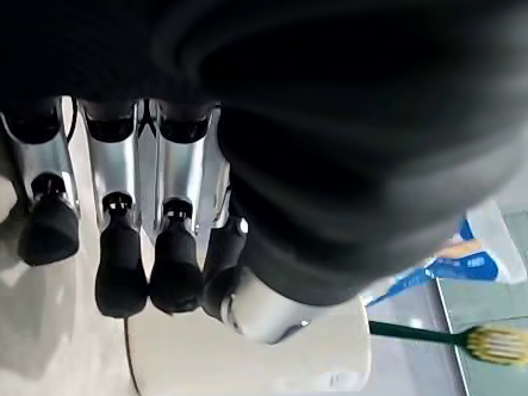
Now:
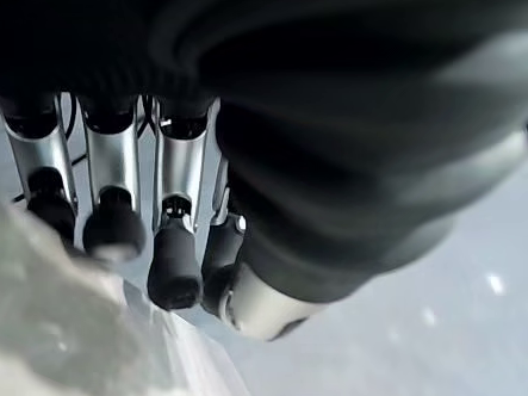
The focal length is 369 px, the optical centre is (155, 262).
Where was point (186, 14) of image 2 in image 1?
on the gripper
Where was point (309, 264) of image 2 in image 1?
on the gripper
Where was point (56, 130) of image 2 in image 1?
on the gripper
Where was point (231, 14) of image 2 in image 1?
on the gripper
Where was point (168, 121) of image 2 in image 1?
on the gripper
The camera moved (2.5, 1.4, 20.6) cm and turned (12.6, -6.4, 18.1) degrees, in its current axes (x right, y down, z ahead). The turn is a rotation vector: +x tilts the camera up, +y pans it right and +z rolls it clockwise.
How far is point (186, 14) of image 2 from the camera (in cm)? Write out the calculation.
Same point in image 1: it moves with the camera, so can't triangulate
Depth ≈ 5.1 cm
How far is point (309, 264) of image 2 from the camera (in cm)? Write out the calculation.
Same point in image 1: it moves with the camera, so can't triangulate
Depth ≈ 7.7 cm
